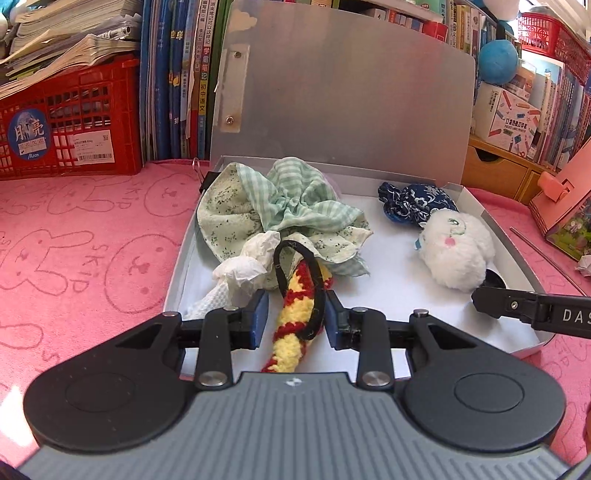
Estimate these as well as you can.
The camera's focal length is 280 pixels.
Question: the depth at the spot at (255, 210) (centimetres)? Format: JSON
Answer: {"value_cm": 18.9}

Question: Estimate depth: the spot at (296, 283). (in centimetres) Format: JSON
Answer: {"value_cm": 14.8}

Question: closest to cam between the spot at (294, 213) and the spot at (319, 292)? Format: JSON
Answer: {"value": "spot at (319, 292)"}

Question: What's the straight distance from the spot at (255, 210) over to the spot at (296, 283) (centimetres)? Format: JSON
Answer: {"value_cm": 6.5}

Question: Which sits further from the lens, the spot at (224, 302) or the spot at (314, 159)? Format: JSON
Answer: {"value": "spot at (314, 159)"}

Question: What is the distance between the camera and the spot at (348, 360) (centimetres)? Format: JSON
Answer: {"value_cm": 15.1}

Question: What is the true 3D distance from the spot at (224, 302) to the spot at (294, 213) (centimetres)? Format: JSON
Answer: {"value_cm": 8.4}

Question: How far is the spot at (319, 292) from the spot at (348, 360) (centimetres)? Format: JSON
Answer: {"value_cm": 5.1}

